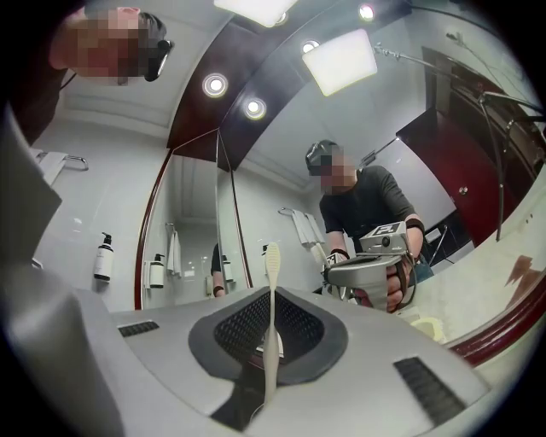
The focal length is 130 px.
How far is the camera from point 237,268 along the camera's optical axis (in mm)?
671

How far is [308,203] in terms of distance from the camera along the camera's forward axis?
5.908ft

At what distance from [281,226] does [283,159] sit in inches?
30.12

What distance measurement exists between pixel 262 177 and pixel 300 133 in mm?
593

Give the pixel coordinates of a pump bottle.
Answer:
(102, 255)

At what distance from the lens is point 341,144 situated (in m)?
1.282

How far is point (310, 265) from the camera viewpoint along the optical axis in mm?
1077

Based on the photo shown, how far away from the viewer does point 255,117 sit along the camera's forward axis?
2.333 ft

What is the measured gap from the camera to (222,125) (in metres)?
0.688

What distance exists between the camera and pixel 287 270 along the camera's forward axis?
2.847 feet

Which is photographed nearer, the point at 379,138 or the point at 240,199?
the point at 240,199

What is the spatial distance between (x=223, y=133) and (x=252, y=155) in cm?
46.3

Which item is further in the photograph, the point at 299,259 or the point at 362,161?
the point at 362,161

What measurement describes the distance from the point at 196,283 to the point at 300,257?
129.6 cm

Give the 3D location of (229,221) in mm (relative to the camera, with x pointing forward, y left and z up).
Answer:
(799, 289, 0)

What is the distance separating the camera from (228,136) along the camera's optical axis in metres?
0.773

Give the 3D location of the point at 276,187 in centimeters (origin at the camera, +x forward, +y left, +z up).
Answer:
(142.8, -3.1, 38.7)
